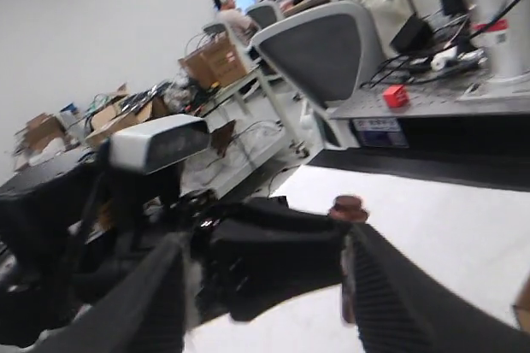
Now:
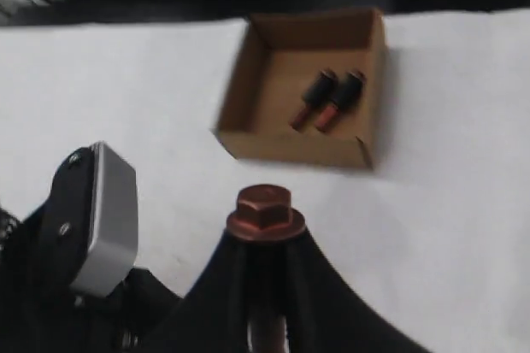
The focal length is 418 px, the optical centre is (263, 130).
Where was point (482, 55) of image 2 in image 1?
out of view
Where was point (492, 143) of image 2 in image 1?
out of view
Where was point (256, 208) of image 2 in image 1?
moved
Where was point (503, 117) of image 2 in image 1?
out of view
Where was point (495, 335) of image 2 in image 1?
out of view
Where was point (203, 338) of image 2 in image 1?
on the gripper
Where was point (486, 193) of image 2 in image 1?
out of view
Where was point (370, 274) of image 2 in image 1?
out of view
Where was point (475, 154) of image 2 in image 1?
out of view
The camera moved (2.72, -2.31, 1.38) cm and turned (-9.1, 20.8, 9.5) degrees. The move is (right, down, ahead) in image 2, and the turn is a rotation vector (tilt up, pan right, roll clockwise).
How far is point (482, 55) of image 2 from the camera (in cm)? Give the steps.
Match in image 1: out of view, so can't triangulate
Depth by eye ≈ 51.3 cm
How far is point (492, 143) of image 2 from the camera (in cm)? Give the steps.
Match in image 1: out of view, so can't triangulate
Depth by eye ≈ 43.3 cm
